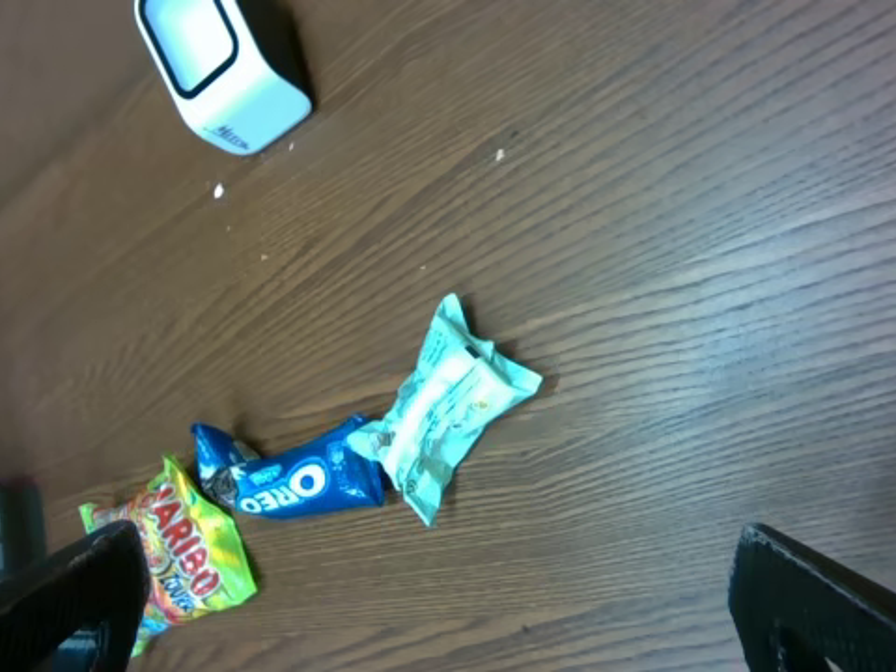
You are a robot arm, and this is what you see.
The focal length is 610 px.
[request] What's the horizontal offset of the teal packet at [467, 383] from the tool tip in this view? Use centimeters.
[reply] Estimate: 1.7 centimeters to the right.
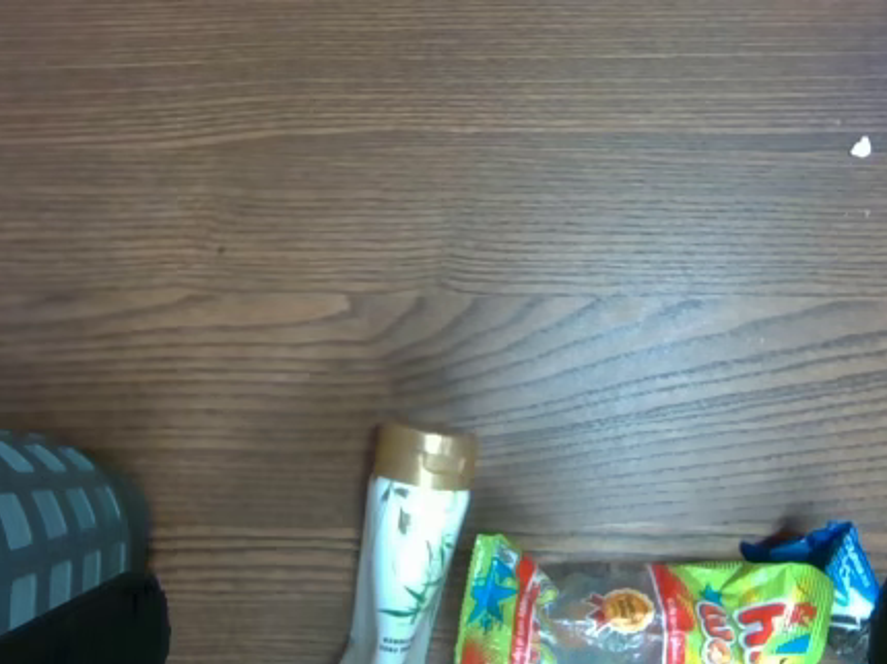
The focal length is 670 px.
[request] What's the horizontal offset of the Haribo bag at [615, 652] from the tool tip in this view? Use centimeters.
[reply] Estimate: 4.8 centimeters to the right.
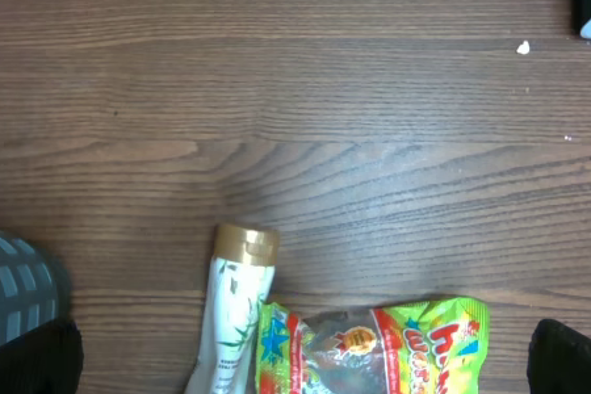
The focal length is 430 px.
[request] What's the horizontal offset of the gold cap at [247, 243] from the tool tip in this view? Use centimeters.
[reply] Estimate: 3.7 centimeters to the left.
